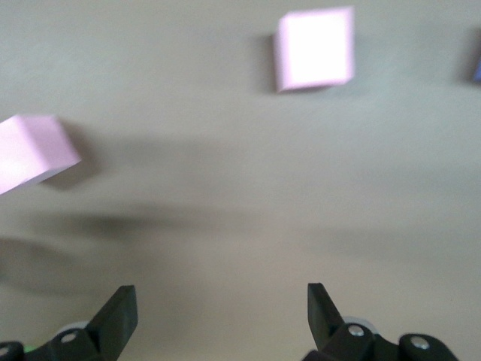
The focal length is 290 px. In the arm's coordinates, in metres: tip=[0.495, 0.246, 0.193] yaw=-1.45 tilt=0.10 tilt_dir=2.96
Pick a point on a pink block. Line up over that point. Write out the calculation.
Pink block: pixel (37, 150)
Spot straight below the gripper: (236, 197)
Gap right in the picture: about -0.187 m
Gap up in the picture: about 0.067 m
Picture right, in the arm's axes = (cos(yaw), sin(yaw)) = (cos(-1.45), sin(-1.45)) = (0.121, -0.993)
Picture up, in the arm's axes = (-sin(yaw), cos(yaw)) = (0.993, 0.121)
Move = gap right * picture right + gap up * picture up = -0.187 * (0.121, -0.993) + 0.067 * (0.993, 0.121) = (0.044, 0.194) m
Goal = tip + move = (0.495, 0.246) + (0.044, 0.194) = (0.539, 0.440) m
Length of the move = sqrt(0.044^2 + 0.194^2) = 0.199 m
Lined up to begin with (within 0.02 m)? 0.199 >= 0.02, so no
